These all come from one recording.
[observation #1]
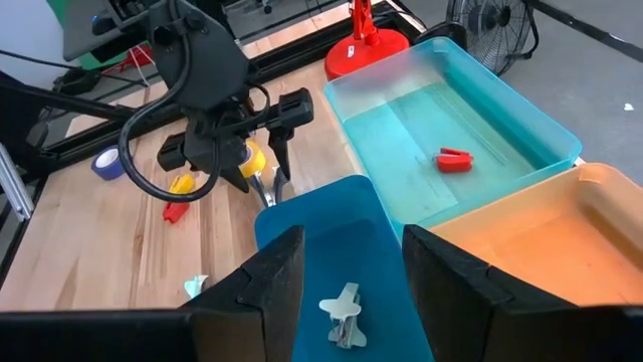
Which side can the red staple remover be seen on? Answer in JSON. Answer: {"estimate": "right"}
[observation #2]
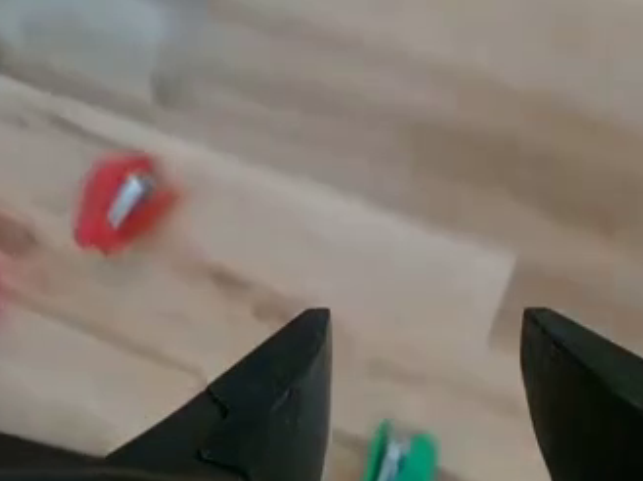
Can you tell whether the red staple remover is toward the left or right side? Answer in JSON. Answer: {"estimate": "left"}
